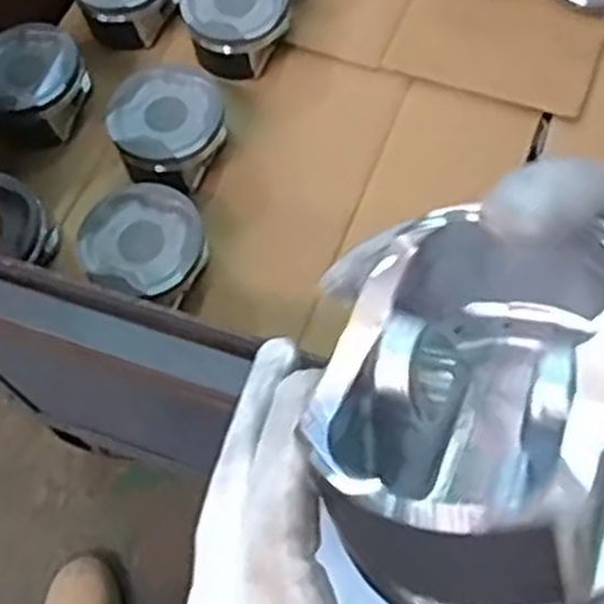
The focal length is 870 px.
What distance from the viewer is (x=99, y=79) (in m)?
0.768

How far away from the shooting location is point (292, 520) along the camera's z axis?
0.643 feet

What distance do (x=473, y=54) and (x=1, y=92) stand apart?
399 millimetres

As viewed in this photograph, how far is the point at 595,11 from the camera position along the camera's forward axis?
2.494ft

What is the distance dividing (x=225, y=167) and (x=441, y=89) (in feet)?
0.658

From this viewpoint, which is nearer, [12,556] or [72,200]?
[72,200]

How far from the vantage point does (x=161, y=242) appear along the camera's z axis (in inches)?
25.05

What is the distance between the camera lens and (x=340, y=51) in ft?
2.486

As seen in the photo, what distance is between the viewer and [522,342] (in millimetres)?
251

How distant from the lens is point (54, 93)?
2.291ft

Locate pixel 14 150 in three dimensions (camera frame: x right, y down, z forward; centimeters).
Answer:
(-23.8, -12.6, 70.8)

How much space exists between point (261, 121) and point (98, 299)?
283 millimetres

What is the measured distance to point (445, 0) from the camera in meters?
0.764

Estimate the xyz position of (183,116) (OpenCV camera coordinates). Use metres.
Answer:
(-0.094, -0.148, 0.677)

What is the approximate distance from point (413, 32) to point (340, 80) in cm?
7.7

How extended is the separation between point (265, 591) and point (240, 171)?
54.8cm

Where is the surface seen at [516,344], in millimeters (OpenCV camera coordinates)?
(62, 12, 252)

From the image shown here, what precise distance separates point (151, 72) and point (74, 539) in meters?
0.681

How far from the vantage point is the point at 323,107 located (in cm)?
74.7
